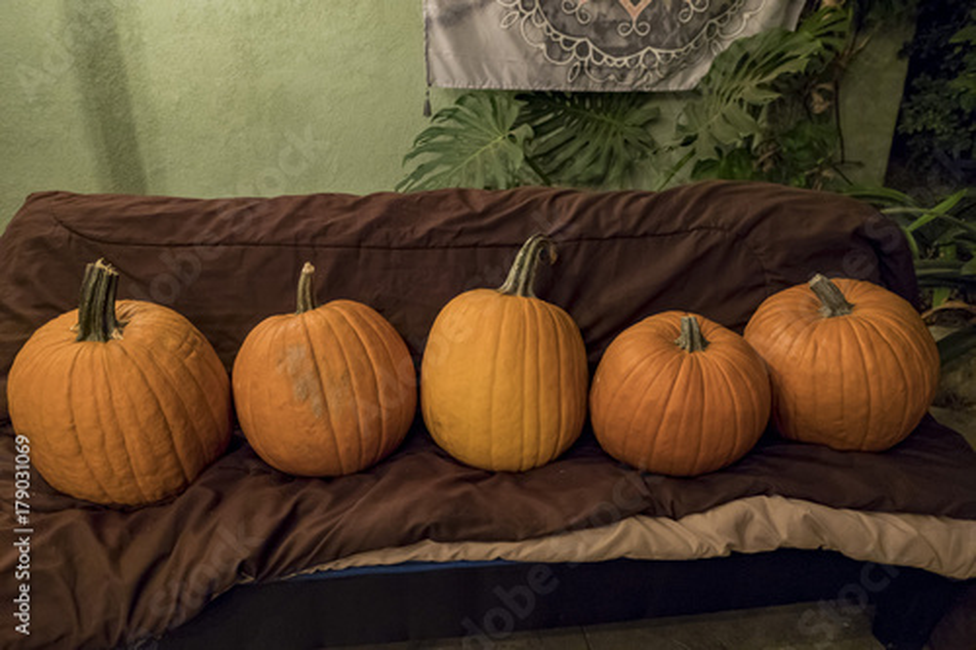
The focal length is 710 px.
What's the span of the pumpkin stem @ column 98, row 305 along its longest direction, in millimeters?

112 millimeters

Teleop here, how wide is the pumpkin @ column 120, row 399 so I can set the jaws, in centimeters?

29.3 centimeters

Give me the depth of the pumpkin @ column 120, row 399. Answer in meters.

0.960 meters

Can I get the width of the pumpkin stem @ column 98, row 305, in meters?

0.048 meters

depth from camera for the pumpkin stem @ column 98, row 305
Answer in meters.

0.970 meters

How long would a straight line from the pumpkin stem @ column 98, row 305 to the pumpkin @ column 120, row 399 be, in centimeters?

13.2 centimeters

